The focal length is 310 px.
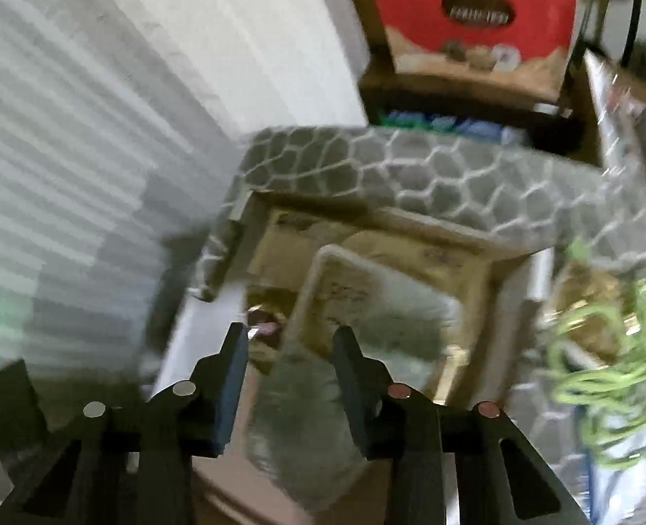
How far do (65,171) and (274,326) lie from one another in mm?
310

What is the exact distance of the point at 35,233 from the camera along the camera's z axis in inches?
9.82

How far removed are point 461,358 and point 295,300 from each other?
0.280 ft

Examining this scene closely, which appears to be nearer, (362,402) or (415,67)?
(362,402)

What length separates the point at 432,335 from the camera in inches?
4.93

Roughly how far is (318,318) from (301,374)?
3.4 cm

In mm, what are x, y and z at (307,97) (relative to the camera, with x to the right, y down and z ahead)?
(-16, -220, 366)

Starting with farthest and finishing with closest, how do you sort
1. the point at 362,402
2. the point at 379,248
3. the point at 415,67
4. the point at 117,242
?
the point at 415,67, the point at 117,242, the point at 379,248, the point at 362,402

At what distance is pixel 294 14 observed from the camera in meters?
0.278

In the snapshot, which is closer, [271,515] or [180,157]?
[271,515]

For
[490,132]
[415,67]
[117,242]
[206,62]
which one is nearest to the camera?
[206,62]

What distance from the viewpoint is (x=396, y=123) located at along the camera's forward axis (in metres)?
0.556

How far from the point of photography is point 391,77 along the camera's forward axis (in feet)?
1.615

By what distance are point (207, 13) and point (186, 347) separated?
0.929ft

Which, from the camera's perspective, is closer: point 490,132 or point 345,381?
point 345,381

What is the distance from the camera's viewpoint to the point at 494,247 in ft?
0.419

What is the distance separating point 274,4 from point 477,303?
35.5 cm

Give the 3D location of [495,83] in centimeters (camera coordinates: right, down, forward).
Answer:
(31.9, -31.1, 41.4)

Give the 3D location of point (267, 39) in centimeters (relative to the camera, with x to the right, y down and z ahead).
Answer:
(-5.5, -24.8, 27.2)

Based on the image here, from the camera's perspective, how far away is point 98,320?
37.5 cm

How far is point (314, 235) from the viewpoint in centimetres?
16.3

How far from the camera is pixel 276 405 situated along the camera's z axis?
0.519 feet

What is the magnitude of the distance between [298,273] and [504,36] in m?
0.488
